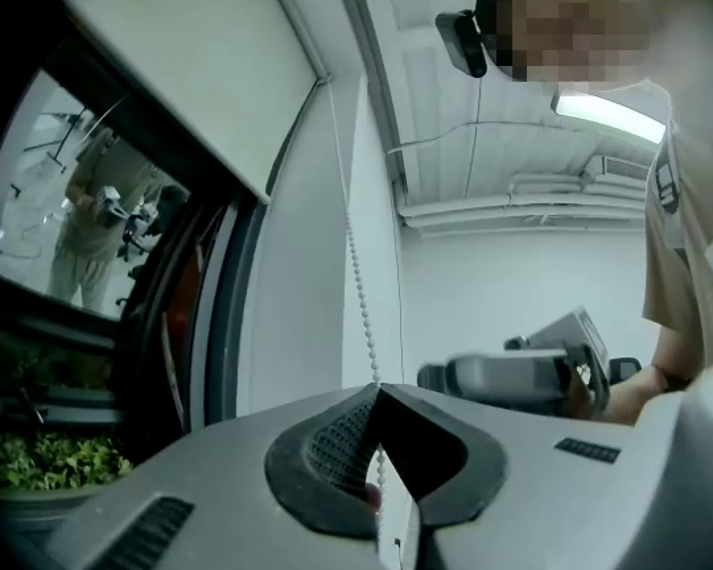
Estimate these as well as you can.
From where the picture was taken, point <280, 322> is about 36.3 centimeters away.
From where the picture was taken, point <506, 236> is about 177.4 centimeters away.
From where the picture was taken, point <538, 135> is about 102.1 centimeters away.
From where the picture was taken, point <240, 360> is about 37.0 centimeters away.
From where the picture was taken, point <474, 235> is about 189.0 centimeters away.
